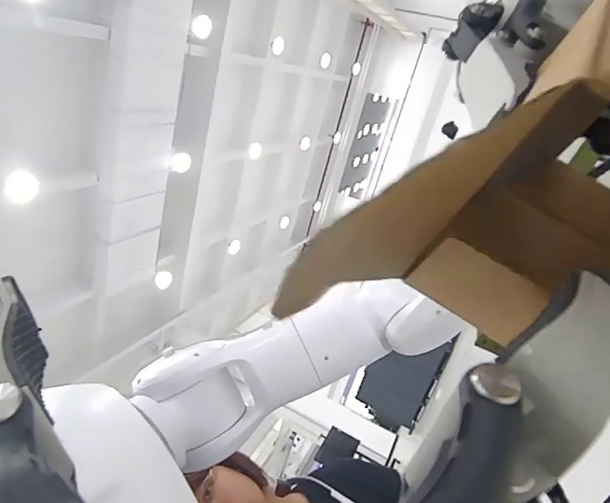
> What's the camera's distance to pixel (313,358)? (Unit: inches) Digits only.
19.8
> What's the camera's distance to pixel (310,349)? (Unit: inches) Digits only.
19.8
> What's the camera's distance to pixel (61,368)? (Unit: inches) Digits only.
173.5
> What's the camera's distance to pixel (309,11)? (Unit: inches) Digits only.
212.9
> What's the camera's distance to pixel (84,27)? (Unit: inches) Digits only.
141.8
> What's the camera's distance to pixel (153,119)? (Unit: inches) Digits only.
166.1
